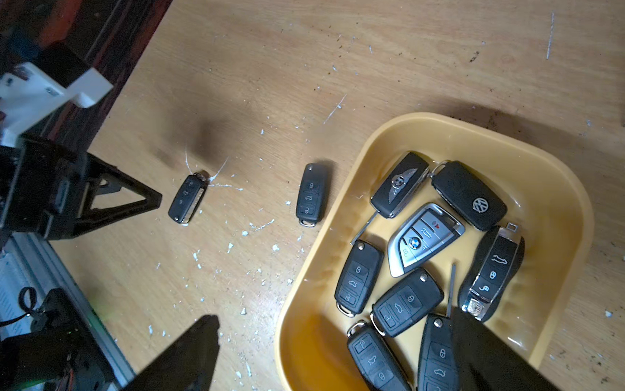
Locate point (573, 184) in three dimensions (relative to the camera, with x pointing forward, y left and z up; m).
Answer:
(0.151, -0.174, 0.007)

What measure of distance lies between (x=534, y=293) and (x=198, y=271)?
362 mm

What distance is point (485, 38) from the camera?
0.831 ft

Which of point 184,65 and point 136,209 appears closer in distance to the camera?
point 136,209

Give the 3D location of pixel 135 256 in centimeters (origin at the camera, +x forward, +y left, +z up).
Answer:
(40.2, 27.1, -8.6)

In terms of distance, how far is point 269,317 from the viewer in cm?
29.3

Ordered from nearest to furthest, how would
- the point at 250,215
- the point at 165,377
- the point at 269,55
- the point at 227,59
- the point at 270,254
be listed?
the point at 165,377, the point at 270,254, the point at 250,215, the point at 269,55, the point at 227,59

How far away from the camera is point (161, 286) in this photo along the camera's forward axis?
14.48 inches

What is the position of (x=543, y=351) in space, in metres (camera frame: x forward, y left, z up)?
(0.144, -0.141, -0.089)

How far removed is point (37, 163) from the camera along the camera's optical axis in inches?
7.83

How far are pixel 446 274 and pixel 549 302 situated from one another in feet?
0.264

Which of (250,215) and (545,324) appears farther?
(250,215)

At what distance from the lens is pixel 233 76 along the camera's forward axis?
1.302 ft

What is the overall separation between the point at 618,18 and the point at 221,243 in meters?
0.484

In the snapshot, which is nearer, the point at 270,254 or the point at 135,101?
the point at 270,254

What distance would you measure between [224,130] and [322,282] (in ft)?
0.851

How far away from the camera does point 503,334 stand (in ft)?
0.608

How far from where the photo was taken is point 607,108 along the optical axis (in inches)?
7.85

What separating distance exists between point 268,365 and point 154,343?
0.581 feet

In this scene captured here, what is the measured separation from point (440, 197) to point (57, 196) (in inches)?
12.85

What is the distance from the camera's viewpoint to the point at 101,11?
0.497 metres

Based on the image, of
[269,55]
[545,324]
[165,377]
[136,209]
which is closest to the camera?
[165,377]

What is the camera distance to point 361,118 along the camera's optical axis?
0.293 m
